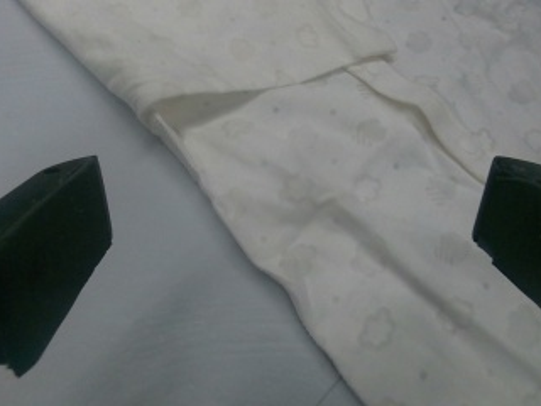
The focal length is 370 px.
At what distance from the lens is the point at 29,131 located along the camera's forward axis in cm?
17.4

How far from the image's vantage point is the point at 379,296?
0.157 m

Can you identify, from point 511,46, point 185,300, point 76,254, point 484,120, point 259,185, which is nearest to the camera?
point 76,254

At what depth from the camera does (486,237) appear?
0.270ft

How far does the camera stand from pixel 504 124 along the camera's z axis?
0.201m

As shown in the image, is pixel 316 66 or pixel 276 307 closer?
pixel 276 307

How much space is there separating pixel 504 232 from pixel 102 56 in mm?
180

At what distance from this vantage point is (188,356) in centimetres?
14.2

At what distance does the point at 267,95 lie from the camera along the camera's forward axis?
192 millimetres

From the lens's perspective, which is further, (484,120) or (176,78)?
(484,120)

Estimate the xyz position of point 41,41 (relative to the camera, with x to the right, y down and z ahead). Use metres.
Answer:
(-0.124, -0.087, 0.196)

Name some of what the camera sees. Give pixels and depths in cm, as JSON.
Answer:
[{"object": "folded-in sleeve", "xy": [249, 51], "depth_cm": 20.0}]

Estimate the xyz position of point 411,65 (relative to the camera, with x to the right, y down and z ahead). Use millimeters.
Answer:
(82, -80, 213)

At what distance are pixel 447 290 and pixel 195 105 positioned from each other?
147mm

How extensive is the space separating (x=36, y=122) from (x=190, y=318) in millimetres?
121

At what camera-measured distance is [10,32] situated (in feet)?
0.645

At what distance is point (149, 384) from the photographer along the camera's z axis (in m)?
0.137
